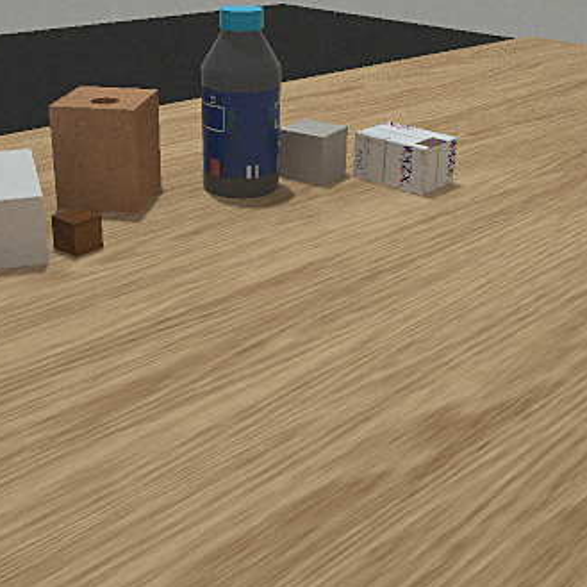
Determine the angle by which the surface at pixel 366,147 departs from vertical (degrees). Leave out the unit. 0
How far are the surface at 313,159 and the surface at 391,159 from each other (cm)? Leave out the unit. 5.8
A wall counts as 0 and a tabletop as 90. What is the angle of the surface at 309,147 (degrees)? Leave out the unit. 0
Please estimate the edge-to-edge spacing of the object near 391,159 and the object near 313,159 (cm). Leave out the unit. 0.9
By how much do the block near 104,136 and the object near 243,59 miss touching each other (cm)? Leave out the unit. 3.1
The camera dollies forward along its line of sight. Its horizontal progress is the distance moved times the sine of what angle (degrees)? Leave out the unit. 64
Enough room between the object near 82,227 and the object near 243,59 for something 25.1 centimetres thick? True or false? False
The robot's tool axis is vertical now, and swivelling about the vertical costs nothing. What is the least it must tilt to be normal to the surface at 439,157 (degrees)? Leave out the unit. 90
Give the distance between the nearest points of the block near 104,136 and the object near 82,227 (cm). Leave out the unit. 4.9
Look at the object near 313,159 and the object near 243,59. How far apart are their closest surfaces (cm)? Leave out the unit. 0.8
